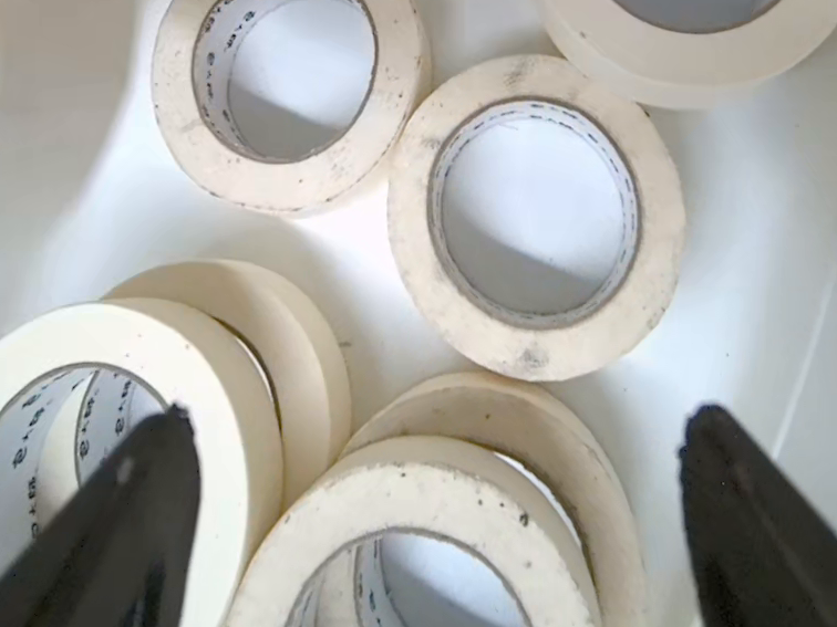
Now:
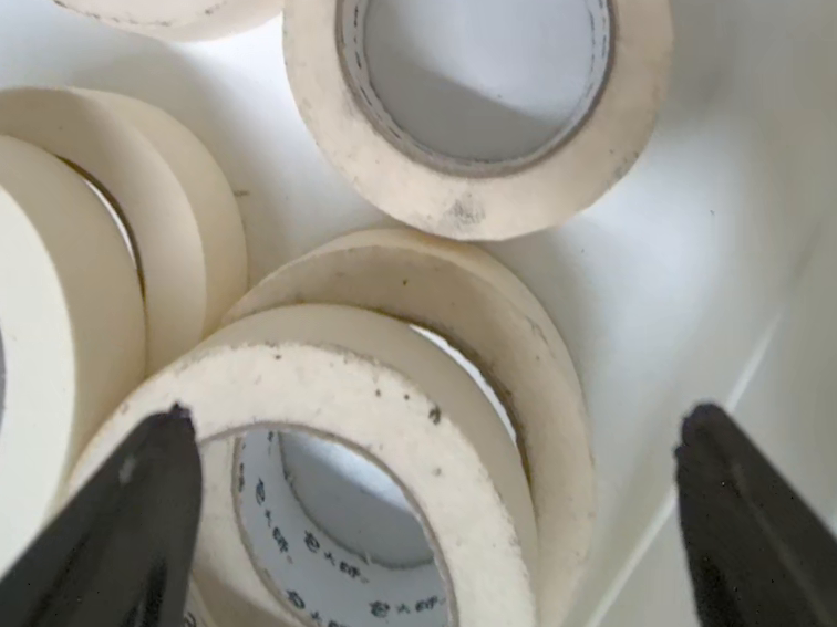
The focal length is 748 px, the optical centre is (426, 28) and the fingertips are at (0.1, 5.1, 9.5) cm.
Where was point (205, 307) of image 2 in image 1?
[329, 439]
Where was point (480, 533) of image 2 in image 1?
[562, 614]
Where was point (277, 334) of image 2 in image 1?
[399, 457]
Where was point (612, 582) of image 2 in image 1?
out of view
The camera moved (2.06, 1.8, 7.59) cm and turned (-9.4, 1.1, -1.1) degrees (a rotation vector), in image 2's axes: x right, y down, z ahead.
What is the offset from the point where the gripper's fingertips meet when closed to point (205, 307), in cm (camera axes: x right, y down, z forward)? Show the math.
Match in image 1: (329, 439)
Lens distortion: small
With the camera's turn undone = (329, 439) rotated by (9.4, -1.1, 1.1) degrees = (316, 290)
Parallax in x = 316 - 205 = 111 px
Pixels from centre = 316 - 426 = -110 px
Depth = (focal length * move right - pixels from centre * move ahead) / parallax = (748 * 2.06 - (-110) * 7.59) / 111 = (1540.88 - (-834.9)) / 111 = 2375.78 / 111 = 21.4 cm
Right of the camera ≈ -6.3 cm
Down from the camera ≈ 7.5 cm
From the fingertips = (right, down, depth) - fingertips = (-6.3, 7.5, 21.4) - (0.1, 5.1, 9.5) = (-6.4, 2.4, 11.9) cm
If I closed now, would that point be between the fingertips? no
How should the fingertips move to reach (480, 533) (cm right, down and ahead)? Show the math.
Match in image 1: (562, 614)
Lens distortion: small, but non-square pixels can throw off triangulation
Estimated depth ≈ 16.4 cm
Right of the camera ≈ 1.2 cm
Down from the camera ≈ 10.4 cm
From the fingertips = (right, down, depth) - fingertips = (1.2, 10.4, 16.4) - (0.1, 5.1, 9.5) = (1.1, 5.3, 6.9) cm
If I closed now, would that point be between the fingertips? no
